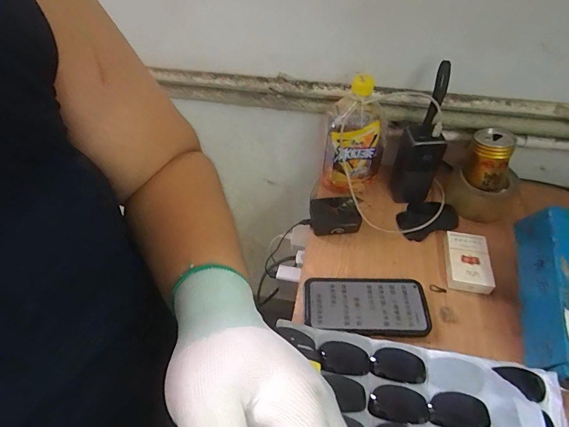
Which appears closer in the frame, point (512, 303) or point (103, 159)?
point (103, 159)

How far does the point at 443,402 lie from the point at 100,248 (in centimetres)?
34.6

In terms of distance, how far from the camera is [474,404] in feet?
1.188

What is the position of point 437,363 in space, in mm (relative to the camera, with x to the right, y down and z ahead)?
(157, 154, 387)

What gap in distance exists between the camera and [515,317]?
50.2 cm

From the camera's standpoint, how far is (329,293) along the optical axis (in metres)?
0.520

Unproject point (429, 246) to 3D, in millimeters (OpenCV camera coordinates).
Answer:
(223, 50, 578)

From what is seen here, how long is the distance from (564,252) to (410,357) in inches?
8.33

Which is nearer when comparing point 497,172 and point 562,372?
point 562,372

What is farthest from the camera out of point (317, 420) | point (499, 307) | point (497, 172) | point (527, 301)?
point (497, 172)

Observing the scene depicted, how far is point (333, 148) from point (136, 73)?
1.149 ft

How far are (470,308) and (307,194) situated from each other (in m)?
0.388

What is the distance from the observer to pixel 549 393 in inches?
14.49

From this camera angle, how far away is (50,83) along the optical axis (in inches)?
9.27

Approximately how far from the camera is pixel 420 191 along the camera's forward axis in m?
0.687

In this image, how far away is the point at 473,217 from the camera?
63.3 centimetres

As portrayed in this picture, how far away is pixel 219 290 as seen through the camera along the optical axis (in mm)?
239

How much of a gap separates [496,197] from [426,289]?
189 millimetres

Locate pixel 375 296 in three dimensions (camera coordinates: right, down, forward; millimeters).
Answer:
(125, 114, 516)

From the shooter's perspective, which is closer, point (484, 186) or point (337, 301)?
point (337, 301)

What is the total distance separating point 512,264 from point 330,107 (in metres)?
0.374

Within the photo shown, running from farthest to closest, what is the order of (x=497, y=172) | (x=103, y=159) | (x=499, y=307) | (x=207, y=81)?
(x=207, y=81), (x=497, y=172), (x=499, y=307), (x=103, y=159)

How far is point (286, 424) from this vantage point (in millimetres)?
168
